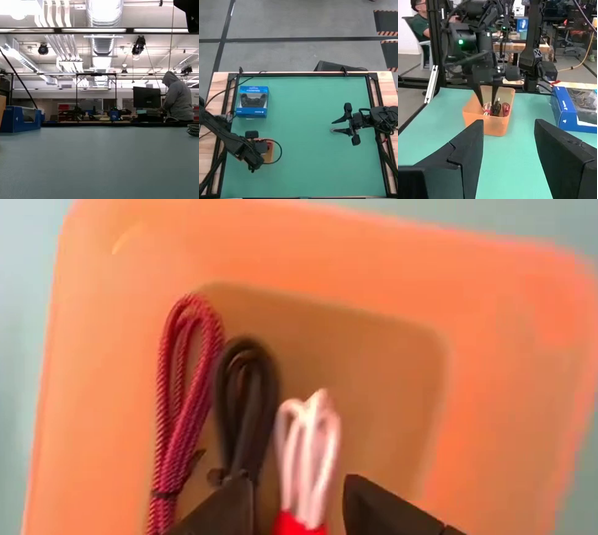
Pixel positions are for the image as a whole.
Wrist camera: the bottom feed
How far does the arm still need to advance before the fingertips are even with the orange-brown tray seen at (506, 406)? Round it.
6 cm.

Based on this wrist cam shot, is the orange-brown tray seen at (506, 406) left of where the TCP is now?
Nope.

